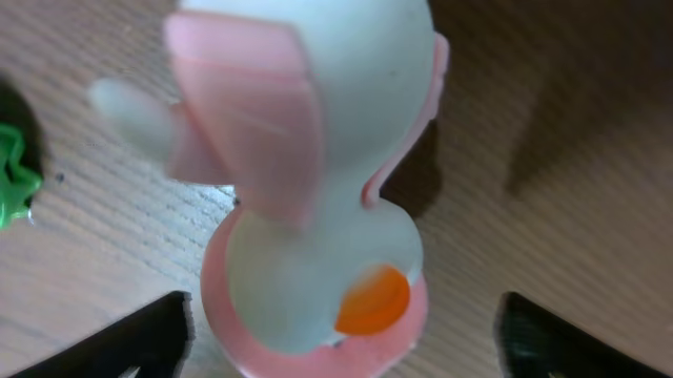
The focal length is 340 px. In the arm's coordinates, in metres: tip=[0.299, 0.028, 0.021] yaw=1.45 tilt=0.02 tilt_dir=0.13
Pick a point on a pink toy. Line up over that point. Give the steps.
Pink toy: at (315, 210)
Spot straight below the gripper: (335, 310)
Error right in the picture ≈ -0.004 m
Error up in the picture ≈ 0.038 m
Picture right, in the arm's axes = (cos(yaw), sin(yaw)) = (cos(1.45), sin(1.45)) = (0.121, 0.993)
Picture up, in the arm's axes = (-sin(yaw), cos(yaw)) = (-0.993, 0.121)
Move = error right × picture right + error up × picture up = -0.004 × (0.121, 0.993) + 0.038 × (-0.993, 0.121) = (-0.038, 0.001) m
Target = tip + move = (0.299, 0.028) + (-0.038, 0.001) = (0.261, 0.029) m
Length of the move = √((-0.038)² + 0.001²) = 0.038 m
Lined up to begin with (within 0.02 m)? 0.038 ≥ 0.02, so no
